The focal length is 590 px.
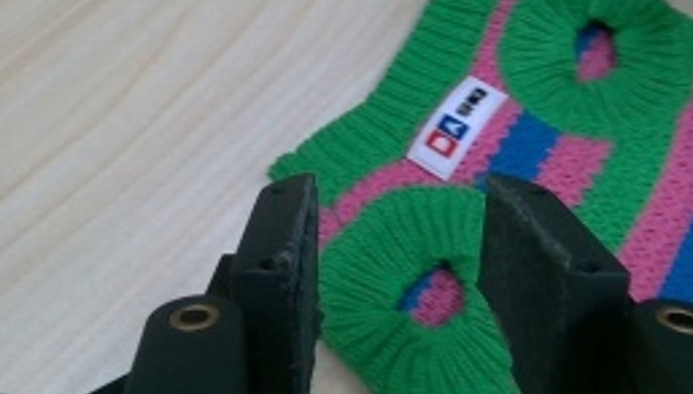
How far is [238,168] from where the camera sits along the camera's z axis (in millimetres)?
180

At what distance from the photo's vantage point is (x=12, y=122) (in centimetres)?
18.5

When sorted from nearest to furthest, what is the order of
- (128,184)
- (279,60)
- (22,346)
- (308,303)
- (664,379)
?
(664,379)
(308,303)
(22,346)
(128,184)
(279,60)

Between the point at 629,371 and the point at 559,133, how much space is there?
0.12 metres

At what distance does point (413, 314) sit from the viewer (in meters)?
0.16

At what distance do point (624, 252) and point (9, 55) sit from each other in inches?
8.05

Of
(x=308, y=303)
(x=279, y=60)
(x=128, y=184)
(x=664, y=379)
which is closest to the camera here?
(x=664, y=379)

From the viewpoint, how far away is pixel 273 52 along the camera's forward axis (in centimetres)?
19.9

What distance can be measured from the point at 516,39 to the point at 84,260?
0.15 m

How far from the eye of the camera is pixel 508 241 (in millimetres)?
93

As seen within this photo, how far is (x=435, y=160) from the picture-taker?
6.93 inches

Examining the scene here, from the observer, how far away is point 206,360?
6.6 centimetres

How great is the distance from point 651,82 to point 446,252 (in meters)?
0.09

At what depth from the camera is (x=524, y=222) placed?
8.6 centimetres

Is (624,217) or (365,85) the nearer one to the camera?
(624,217)

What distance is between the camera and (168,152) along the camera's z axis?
0.596 ft

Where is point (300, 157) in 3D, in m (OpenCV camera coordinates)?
(-0.014, -0.012, 0.179)

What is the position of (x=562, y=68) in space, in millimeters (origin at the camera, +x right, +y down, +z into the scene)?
(71, -42, 192)

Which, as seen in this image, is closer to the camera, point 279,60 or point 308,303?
point 308,303

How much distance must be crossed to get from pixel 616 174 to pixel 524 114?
0.03 meters

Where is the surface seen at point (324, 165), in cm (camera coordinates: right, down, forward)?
(-0.6, -0.9, 17.7)

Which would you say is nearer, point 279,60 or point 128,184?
point 128,184

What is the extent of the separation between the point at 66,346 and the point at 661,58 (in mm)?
203
